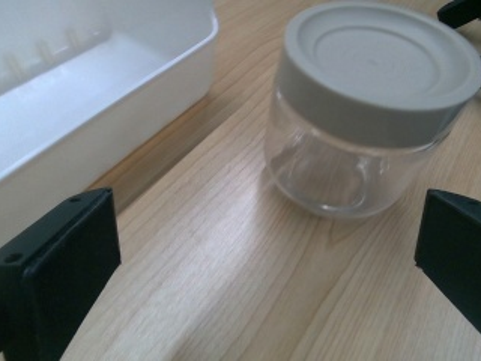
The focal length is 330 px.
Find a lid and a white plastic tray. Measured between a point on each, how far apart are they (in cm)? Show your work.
Lid: at (381, 74), depth: about 13.1 cm
White plastic tray: at (83, 71), depth: about 25.2 cm
Difference across the image: about 18.3 cm
Depth difference = 25.2 - 13.1 = 12.1 cm
Distance = sqrt(difference across the image^2 + depth difference^2) = sqrt(18.3^2 + 12.1^2) = 21.9 cm
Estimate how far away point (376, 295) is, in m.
0.159
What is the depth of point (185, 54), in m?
0.178
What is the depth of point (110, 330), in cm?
14.6
